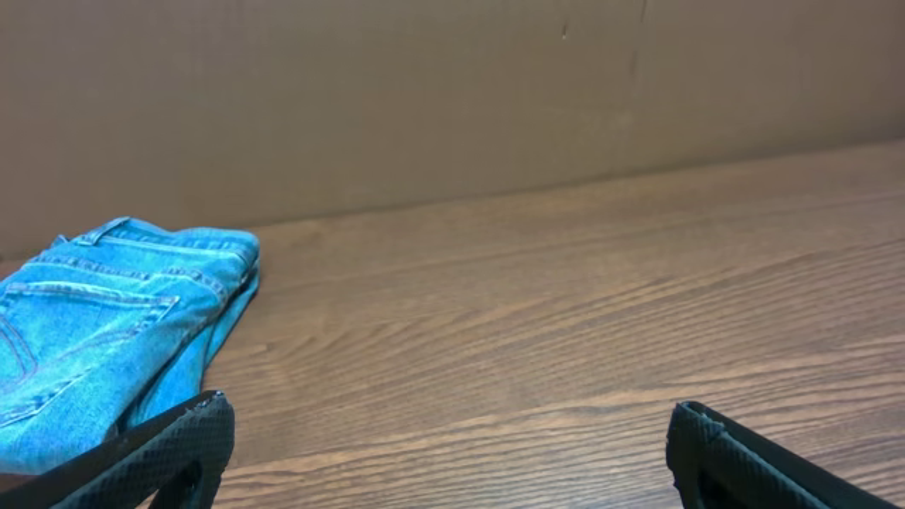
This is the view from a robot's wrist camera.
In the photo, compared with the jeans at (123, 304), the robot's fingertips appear lower.
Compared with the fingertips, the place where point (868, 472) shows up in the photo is lower.
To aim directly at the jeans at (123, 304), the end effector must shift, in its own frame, down.
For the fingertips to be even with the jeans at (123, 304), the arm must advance 23.1 centimetres.
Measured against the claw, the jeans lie left.
